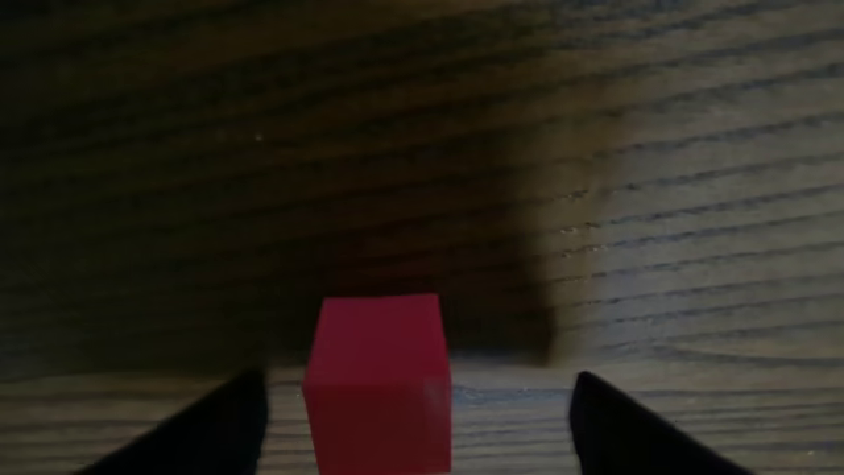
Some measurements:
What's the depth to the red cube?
2.7 inches
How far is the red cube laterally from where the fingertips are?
left: 0.2 inches
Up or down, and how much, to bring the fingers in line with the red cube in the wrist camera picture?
up: 0.9 inches
